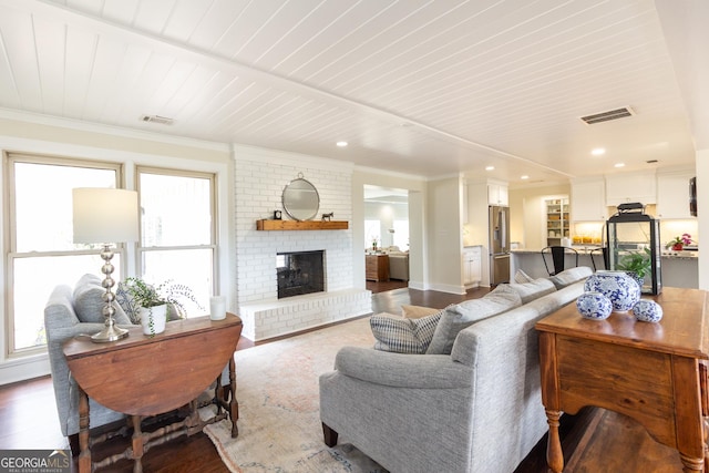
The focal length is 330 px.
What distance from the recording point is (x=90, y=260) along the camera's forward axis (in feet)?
11.1

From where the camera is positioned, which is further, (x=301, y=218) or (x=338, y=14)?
(x=301, y=218)

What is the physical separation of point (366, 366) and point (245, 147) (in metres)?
3.44

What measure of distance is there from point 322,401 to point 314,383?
35.2 inches

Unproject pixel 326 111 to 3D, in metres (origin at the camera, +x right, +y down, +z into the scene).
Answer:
(-0.26, -1.16, 3.05)

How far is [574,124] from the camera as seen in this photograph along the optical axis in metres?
3.51

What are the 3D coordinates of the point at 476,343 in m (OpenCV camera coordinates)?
(0.47, 0.42, 1.28)

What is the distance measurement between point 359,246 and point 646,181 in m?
5.75

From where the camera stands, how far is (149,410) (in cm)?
173

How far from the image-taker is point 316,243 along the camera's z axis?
4957 mm

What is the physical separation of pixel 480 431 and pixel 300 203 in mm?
3891

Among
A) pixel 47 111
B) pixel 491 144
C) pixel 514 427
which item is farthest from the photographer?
pixel 491 144

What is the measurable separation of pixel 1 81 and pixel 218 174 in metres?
1.97

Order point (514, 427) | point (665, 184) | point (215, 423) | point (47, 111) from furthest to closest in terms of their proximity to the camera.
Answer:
1. point (665, 184)
2. point (47, 111)
3. point (215, 423)
4. point (514, 427)

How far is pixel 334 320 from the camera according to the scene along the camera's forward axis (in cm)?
467

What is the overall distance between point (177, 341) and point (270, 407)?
3.17ft

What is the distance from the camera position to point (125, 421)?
213 cm

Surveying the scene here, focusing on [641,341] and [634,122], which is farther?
[634,122]

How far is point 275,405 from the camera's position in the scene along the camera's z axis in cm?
242

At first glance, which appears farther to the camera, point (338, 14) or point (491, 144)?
point (491, 144)

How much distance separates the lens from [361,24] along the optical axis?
1.78 meters

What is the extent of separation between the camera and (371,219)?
1189cm

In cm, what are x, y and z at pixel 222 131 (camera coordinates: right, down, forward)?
(-145, -115, 361)
